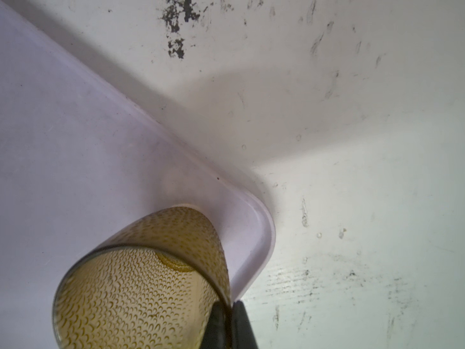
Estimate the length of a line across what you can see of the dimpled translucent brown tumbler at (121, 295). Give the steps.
Actual size ≈ 6.9 cm
Edges: (55, 296), (229, 294)
Size in the image = √((229 - 55)² + (296 - 294)²) = 174 px
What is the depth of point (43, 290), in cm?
17.0
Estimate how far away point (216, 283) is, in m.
0.082
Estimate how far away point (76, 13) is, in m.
0.142
